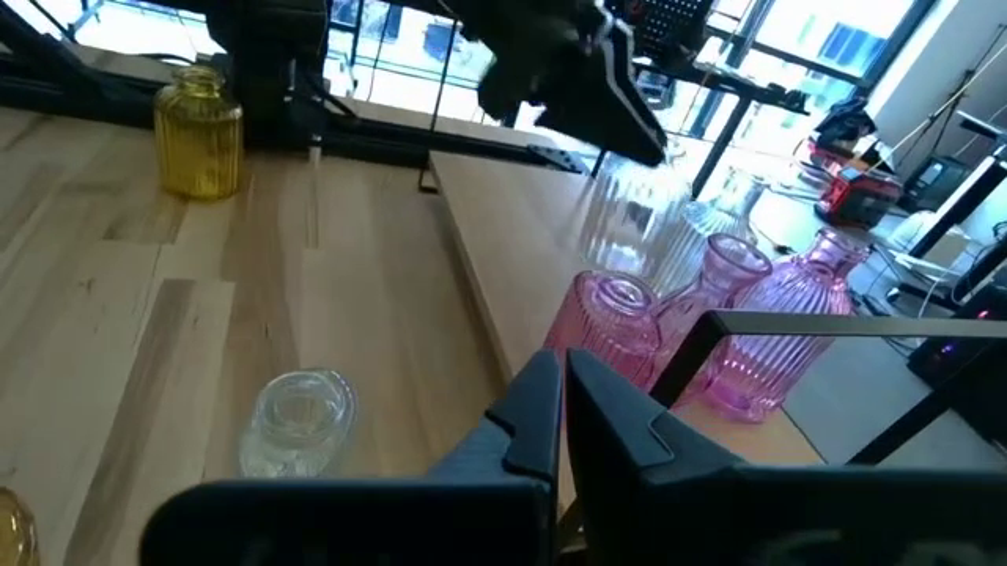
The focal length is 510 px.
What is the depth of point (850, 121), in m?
3.939
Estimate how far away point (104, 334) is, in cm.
29.5
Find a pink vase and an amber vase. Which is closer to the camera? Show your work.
Pink vase: pixel (760, 367), depth ≈ 31.6 cm
Amber vase: pixel (197, 118), depth ≈ 38.5 cm
Depths: 31.6 < 38.5
Answer: pink vase
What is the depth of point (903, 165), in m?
4.443
